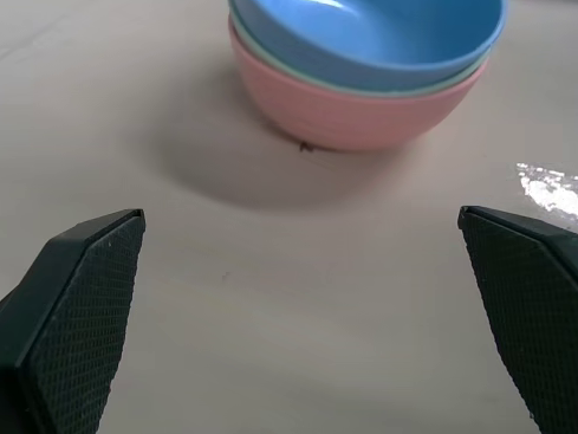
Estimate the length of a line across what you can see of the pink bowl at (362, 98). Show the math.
Actual size ≈ 9.9 cm
Opposite edges: (241, 77), (450, 113)
Size in pixels = sqrt((450 - 241)^2 + (113 - 77)^2) = 212 px
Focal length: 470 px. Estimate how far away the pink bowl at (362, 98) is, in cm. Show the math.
Distance from the camera = focal length * actual size / size in pixels = 470 * 9.9 / 212 = 21.9 cm
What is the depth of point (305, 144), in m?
0.251
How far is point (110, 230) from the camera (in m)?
0.086
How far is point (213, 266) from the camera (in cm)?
19.8
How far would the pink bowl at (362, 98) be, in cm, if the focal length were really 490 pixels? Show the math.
Distance from the camera = focal length * actual size / size in pixels = 490 * 9.9 / 212 = 22.9 cm
